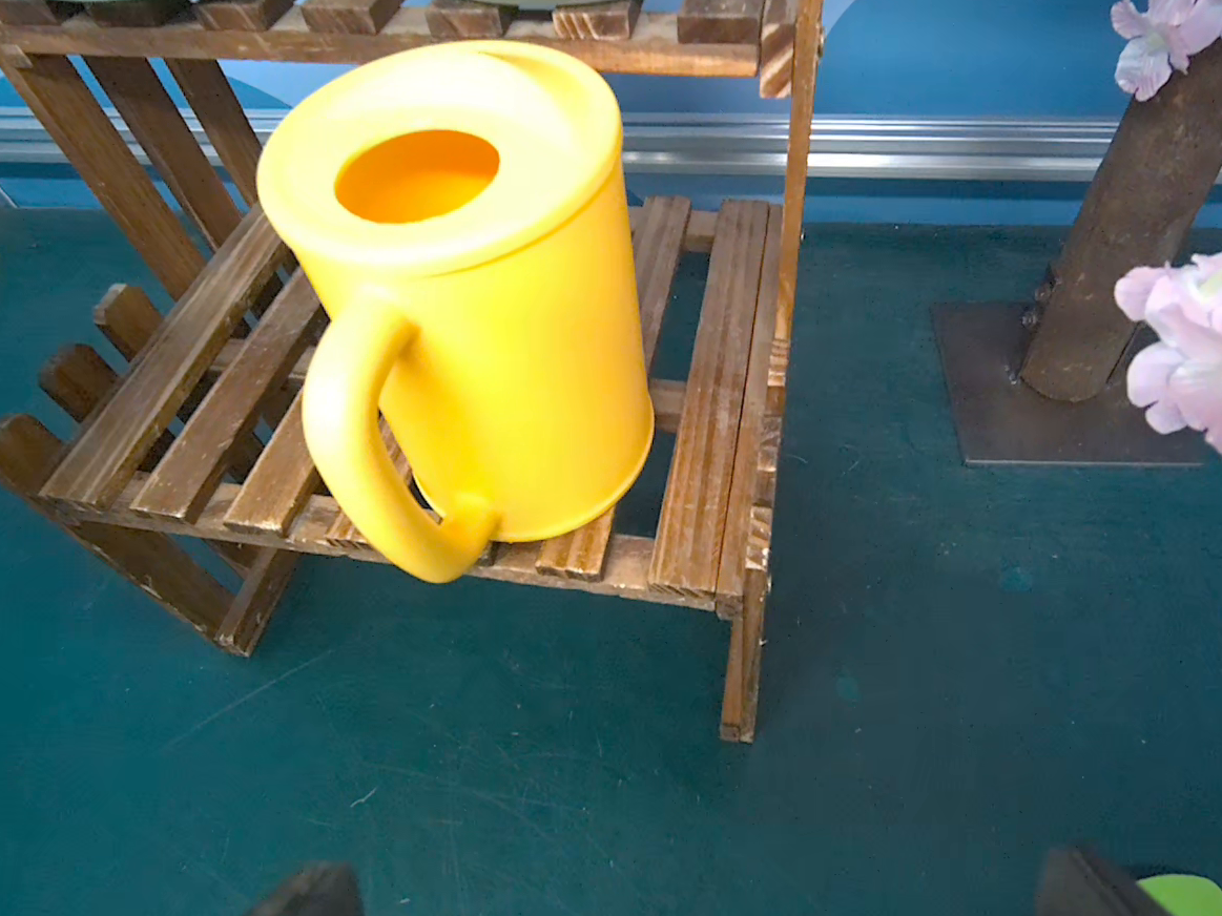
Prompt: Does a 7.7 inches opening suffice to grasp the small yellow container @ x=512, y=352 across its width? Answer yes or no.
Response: yes

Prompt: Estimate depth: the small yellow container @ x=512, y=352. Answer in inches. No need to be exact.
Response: Looks like 7 inches.

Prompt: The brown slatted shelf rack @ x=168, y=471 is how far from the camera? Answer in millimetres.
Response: Roughly 287 millimetres.

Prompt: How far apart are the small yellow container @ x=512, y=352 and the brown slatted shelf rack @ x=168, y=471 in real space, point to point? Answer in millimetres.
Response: ~190 millimetres

